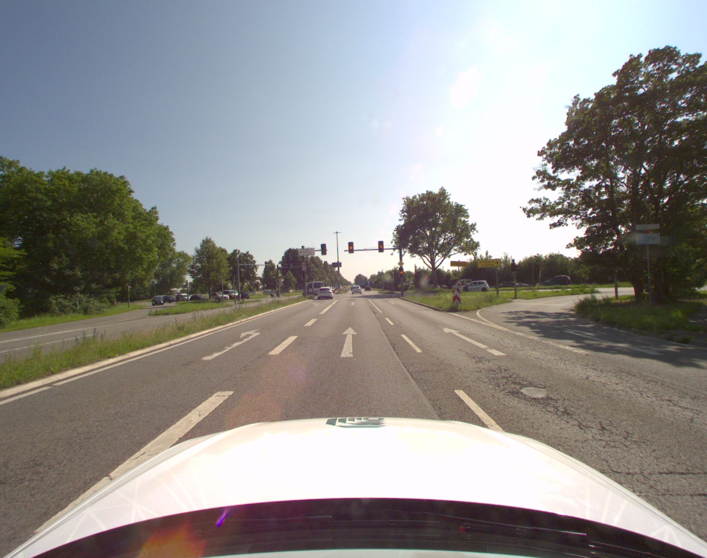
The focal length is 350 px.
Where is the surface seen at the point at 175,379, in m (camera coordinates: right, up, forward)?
(-3.11, -1.74, 6.14)

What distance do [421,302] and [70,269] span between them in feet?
106

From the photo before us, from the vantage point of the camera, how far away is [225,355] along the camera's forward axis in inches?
327

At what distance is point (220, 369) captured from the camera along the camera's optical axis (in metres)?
6.76

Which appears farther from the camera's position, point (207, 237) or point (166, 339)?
point (207, 237)

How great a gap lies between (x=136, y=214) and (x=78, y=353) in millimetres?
43061

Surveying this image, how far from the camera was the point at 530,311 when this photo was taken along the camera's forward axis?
61.5 feet

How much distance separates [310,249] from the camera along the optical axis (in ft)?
144

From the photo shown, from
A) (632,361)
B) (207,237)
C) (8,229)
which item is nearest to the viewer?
(632,361)

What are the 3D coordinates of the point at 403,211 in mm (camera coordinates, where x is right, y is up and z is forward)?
(8044, 10908, 57849)

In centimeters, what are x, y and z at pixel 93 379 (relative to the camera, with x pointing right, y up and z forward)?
(-459, -175, 620)

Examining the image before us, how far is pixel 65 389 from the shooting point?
18.4 ft

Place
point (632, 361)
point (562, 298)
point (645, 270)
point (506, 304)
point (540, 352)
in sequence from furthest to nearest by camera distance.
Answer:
point (562, 298) → point (506, 304) → point (645, 270) → point (540, 352) → point (632, 361)

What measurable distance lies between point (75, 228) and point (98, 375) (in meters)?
37.8

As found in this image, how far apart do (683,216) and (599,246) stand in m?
3.79

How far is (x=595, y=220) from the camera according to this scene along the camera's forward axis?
2110 centimetres

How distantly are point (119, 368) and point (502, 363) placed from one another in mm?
7677

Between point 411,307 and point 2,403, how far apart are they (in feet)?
69.7

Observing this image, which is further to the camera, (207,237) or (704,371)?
(207,237)

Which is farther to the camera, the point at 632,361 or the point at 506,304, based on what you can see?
the point at 506,304

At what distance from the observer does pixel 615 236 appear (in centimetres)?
2154

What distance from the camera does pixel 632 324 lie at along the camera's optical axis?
11648mm

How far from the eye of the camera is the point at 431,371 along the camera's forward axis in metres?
6.32
